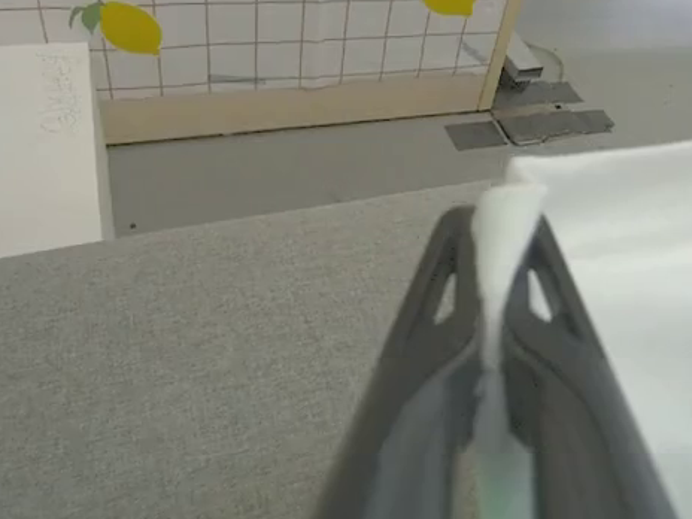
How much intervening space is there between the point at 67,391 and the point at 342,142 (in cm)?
67.2

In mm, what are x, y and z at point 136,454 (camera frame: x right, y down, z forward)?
(-67, 63, 259)

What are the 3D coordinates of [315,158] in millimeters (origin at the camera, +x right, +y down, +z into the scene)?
(-35, -123, 893)

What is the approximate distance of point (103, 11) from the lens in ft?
2.41

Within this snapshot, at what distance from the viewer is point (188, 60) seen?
2.627 ft

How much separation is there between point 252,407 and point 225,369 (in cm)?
2.0

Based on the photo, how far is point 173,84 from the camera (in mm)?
821

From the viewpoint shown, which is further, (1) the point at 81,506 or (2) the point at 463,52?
(2) the point at 463,52

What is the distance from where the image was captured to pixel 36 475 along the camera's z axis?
0.25m

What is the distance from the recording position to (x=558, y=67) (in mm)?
1059

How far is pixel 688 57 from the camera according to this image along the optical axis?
112.8cm

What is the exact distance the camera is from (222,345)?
290mm

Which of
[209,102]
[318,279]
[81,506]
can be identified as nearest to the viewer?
[81,506]

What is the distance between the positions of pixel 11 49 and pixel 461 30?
48.1 cm

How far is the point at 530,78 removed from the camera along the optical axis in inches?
37.06

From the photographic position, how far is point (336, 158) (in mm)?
896

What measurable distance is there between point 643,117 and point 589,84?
0.318 ft

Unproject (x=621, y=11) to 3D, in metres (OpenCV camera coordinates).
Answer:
(0.483, -0.438, 1.196)

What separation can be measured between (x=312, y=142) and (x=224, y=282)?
61.5 centimetres

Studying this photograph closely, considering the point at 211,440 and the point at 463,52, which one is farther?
the point at 463,52

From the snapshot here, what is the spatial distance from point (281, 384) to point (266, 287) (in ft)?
0.16

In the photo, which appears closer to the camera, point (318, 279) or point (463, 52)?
point (318, 279)

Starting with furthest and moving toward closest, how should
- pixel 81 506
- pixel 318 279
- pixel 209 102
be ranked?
1. pixel 209 102
2. pixel 318 279
3. pixel 81 506
